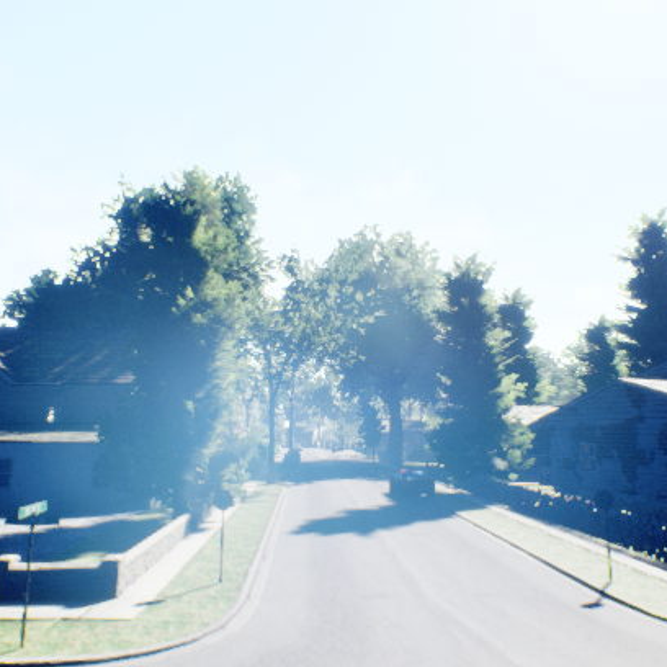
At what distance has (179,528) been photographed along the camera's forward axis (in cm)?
1788

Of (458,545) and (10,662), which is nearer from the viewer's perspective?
(10,662)

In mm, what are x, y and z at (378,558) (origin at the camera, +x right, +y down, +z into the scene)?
(1407, 7146, 16313)

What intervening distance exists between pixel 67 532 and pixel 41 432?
10.5m

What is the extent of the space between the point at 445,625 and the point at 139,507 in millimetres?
20273

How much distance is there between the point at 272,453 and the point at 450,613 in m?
29.1

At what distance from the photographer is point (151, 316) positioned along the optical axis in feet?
71.4

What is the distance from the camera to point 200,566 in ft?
48.4

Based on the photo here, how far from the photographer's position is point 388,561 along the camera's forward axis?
15.9 m

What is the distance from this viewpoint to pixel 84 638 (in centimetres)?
948

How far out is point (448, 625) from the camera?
10.5 meters

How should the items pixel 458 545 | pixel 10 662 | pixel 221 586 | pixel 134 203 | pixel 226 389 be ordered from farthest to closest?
pixel 134 203 → pixel 226 389 → pixel 458 545 → pixel 221 586 → pixel 10 662

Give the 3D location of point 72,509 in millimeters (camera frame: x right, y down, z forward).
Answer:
(-13351, 9026, 26219)

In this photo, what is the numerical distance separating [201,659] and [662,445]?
911 inches

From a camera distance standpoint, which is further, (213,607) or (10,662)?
(213,607)

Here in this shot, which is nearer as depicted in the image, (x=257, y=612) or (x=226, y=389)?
(x=257, y=612)

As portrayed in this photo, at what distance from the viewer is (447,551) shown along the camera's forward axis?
17307mm

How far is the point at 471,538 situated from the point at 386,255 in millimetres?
50923

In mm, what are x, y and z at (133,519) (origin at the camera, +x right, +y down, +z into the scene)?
(-9168, 8514, 23450)

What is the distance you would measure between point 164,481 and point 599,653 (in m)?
16.6

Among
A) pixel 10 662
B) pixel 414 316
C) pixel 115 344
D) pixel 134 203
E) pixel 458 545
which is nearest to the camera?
pixel 10 662

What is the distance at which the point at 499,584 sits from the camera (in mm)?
13559

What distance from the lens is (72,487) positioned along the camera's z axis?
2642 cm
